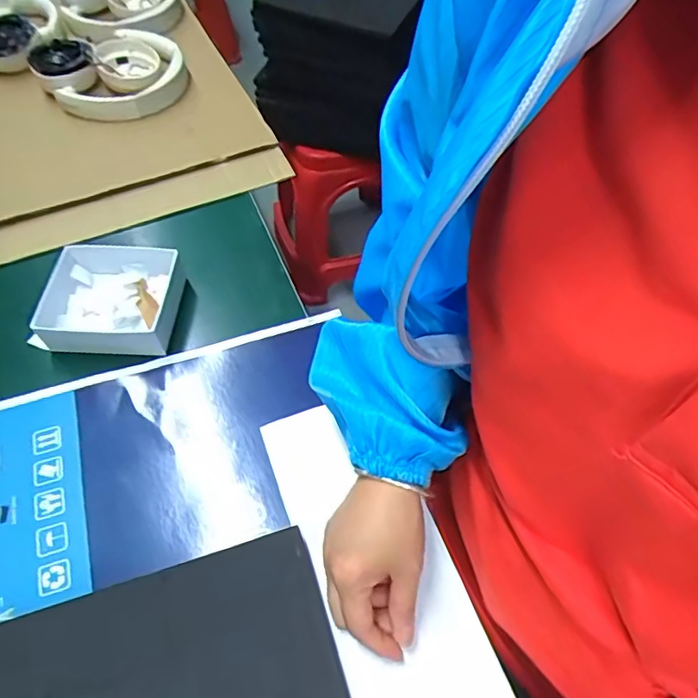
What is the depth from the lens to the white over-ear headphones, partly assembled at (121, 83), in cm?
65.5
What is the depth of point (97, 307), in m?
0.469
